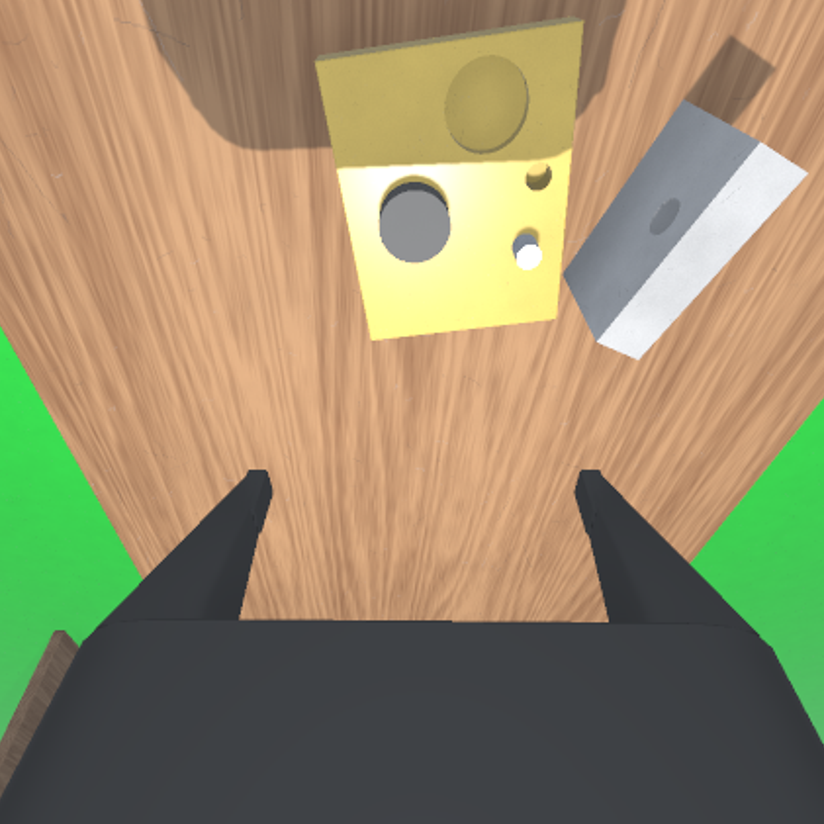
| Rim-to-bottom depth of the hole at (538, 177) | 1.2 cm |
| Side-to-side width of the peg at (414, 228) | 3.4 cm |
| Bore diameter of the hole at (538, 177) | 1.2 cm |
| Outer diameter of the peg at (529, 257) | 1.2 cm |
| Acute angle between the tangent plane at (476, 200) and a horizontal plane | 0 deg |
